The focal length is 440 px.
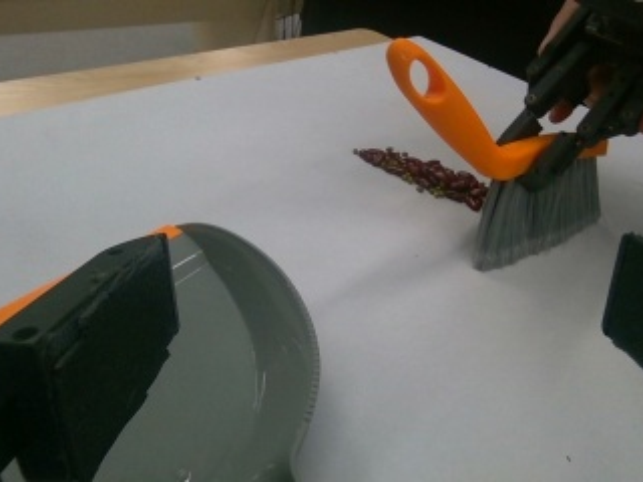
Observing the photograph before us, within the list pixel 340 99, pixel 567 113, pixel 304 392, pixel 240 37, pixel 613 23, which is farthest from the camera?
pixel 240 37

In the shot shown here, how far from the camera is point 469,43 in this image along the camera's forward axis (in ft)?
3.236

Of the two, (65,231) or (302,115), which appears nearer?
(65,231)

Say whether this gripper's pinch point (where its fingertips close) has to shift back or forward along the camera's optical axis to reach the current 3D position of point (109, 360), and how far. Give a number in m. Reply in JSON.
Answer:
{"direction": "back", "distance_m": 0.042}

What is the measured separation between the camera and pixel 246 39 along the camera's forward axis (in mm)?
1743

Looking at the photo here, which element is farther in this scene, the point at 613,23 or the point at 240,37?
the point at 240,37

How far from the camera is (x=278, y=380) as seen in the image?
0.600 feet

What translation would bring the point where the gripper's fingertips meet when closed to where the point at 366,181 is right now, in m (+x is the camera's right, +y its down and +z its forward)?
(0.019, -0.047, 0.223)

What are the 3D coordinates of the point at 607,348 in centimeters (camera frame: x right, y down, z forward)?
(16.5, 6.2, 24.1)

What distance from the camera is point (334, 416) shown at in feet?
0.623

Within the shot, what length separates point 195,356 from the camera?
20.1 centimetres

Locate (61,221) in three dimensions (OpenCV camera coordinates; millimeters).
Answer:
(-148, -11, 254)

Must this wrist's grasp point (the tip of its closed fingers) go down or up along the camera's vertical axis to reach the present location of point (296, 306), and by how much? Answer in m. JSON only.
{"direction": "down", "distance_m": 0.027}

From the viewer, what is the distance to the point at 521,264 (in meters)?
0.287

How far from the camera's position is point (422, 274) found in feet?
0.873

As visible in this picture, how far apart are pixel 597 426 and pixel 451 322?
0.277 ft

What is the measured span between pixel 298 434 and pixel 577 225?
28.1cm

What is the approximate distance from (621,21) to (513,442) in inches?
9.14

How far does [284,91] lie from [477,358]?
322mm

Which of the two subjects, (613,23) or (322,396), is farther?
(613,23)

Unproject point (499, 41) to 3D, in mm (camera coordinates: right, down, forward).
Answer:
(386, -433, 922)

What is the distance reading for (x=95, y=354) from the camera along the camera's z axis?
0.066 metres

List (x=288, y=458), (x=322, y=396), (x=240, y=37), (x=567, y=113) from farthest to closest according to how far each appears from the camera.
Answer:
(x=240, y=37), (x=567, y=113), (x=322, y=396), (x=288, y=458)

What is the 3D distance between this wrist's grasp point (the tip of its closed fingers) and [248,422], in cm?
11.1

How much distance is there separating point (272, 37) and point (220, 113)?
155.0 centimetres

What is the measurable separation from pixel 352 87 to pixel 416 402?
362 millimetres

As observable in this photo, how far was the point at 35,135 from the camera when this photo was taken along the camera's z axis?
1.032 ft
